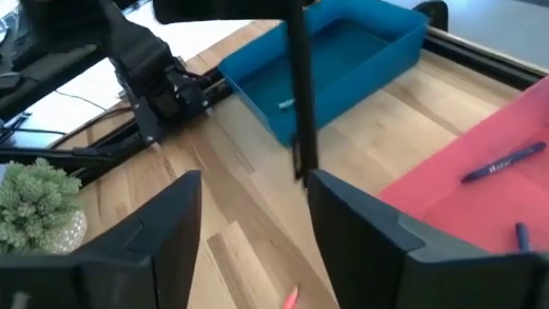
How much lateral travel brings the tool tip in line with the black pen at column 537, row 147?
Right 305 millimeters

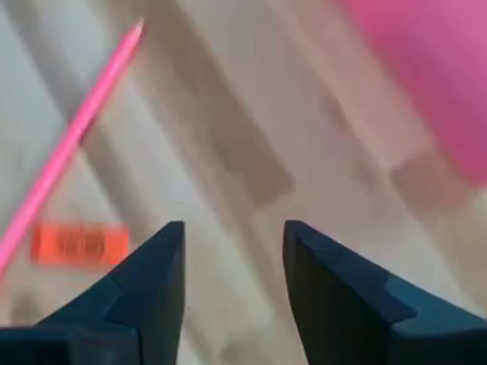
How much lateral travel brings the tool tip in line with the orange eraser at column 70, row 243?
Left 76 millimeters

